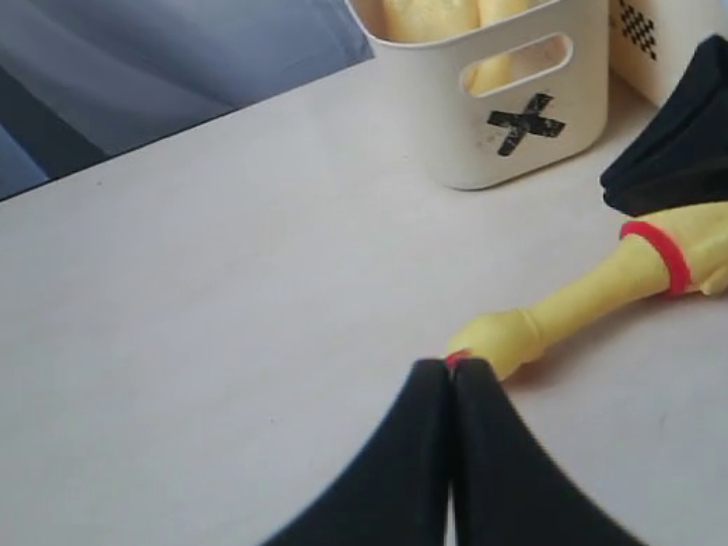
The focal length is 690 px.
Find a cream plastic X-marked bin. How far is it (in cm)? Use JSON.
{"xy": [468, 153], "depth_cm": 50.4}
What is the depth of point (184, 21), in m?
0.808
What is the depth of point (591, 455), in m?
0.381
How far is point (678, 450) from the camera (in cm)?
37.3
